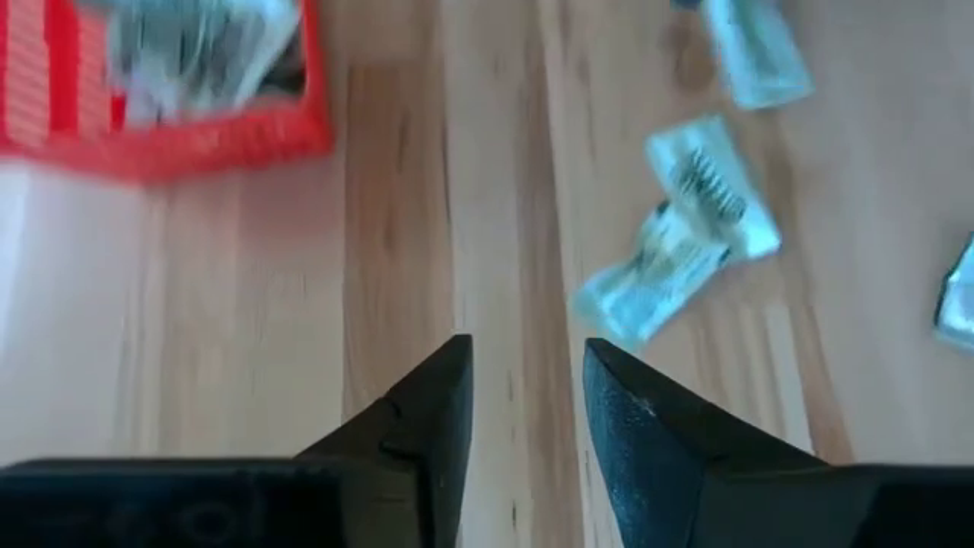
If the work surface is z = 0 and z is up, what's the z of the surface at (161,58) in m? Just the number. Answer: 0.023
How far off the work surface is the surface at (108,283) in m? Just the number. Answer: 0.000
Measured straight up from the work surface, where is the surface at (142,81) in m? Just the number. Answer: 0.019
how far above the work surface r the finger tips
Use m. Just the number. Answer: 0.079
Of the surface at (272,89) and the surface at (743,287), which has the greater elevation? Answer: surface at (272,89)
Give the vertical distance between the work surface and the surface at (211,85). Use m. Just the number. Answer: 0.023
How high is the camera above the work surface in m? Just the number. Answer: 0.190
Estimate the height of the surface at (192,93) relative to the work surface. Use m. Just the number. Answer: 0.024
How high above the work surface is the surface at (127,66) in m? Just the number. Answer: 0.021
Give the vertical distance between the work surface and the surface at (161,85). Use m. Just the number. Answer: 0.020
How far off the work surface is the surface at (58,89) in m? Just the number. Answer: 0.026
